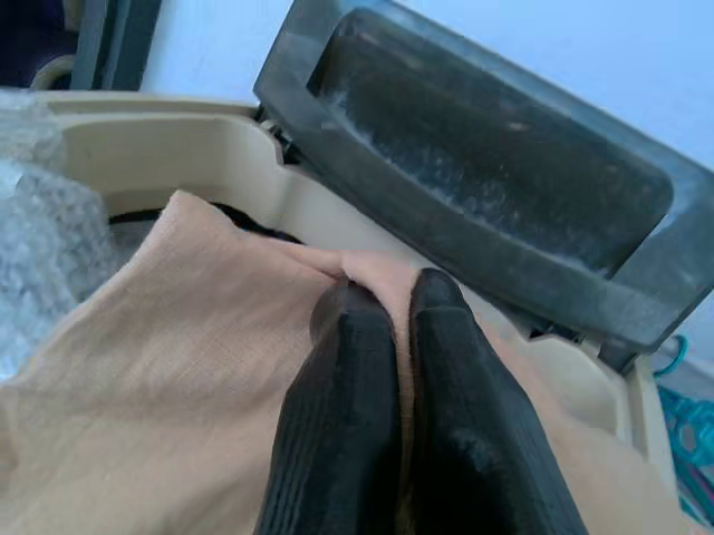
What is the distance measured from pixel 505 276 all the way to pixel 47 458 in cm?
35.0

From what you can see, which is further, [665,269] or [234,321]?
[665,269]

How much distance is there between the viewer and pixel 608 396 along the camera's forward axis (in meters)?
0.34

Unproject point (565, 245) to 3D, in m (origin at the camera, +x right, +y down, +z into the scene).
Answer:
(0.173, -0.011, 0.370)

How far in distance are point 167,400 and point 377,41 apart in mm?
385

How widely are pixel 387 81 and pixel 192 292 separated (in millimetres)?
367

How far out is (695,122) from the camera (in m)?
0.49

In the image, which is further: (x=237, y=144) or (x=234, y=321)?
(x=237, y=144)

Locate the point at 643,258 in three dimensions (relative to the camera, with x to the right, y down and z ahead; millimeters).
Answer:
(219, -1, 340)

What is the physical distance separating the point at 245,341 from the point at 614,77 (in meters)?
0.57

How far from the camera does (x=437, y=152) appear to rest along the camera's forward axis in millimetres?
408

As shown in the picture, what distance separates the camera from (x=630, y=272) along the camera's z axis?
1.129 ft

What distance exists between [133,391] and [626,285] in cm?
36.1

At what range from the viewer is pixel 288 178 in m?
0.44

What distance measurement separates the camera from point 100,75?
71.5 cm

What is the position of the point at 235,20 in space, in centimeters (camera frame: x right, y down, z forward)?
(-17.9, -35.5, 66.4)

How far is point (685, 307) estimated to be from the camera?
0.32 meters

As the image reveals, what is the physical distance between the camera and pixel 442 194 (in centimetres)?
40.8

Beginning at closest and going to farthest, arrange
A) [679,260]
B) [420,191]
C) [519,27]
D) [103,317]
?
[103,317]
[679,260]
[420,191]
[519,27]

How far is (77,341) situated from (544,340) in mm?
352

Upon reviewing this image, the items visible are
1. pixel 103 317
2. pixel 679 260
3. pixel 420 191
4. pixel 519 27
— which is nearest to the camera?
pixel 103 317

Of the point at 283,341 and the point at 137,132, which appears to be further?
the point at 137,132

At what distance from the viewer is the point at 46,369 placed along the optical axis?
87mm
